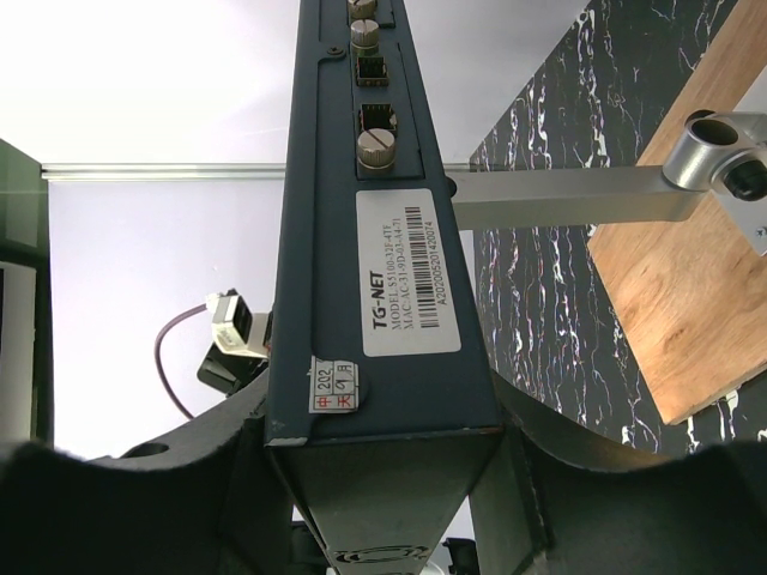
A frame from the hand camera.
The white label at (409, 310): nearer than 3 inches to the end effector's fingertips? yes
